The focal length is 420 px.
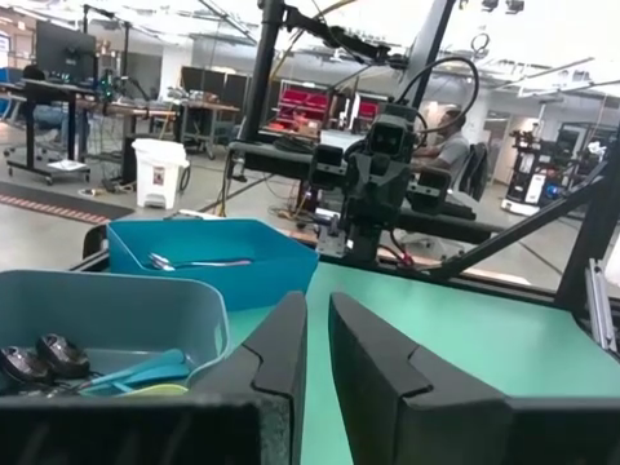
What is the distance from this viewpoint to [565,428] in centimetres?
3.7

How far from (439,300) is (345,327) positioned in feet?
2.09

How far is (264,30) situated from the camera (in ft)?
3.65

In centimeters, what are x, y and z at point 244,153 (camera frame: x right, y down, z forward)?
(-18.3, -22.0, 115.4)

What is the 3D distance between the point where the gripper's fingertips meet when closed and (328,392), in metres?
0.33

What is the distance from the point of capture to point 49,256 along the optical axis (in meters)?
2.50

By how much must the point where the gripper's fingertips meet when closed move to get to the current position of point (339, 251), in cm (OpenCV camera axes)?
(4.9, 1.4, 66.6)

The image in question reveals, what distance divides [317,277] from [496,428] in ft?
2.11

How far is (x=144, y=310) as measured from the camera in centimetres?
39.2

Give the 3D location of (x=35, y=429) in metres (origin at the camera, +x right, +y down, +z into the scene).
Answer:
(-0.023, 0.017, 0.033)

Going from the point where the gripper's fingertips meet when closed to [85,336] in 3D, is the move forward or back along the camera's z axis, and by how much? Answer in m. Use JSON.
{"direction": "forward", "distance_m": 0.270}

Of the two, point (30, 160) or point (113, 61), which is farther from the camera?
point (113, 61)

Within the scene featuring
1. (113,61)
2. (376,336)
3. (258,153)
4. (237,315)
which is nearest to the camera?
(376,336)

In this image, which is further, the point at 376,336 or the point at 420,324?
the point at 420,324

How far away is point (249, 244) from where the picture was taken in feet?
2.35

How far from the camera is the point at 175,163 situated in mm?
3796

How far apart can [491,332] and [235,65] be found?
16.755 feet

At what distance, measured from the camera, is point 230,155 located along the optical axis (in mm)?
1193

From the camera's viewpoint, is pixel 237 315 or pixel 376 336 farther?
pixel 237 315

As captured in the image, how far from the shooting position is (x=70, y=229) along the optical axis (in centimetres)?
295.9

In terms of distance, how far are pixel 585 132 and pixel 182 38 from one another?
14.391 feet

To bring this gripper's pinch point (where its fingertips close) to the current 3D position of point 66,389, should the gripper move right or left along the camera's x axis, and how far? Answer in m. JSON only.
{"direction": "left", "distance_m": 0.203}

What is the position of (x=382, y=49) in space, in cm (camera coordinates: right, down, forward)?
(20.8, -52.7, 122.5)

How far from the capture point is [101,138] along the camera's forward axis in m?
4.45

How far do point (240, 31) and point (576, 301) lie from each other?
195.86 inches

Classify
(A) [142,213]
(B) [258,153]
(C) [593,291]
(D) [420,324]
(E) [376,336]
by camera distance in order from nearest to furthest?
(E) [376,336] → (D) [420,324] → (C) [593,291] → (B) [258,153] → (A) [142,213]

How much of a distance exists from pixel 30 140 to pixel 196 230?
14.074 feet
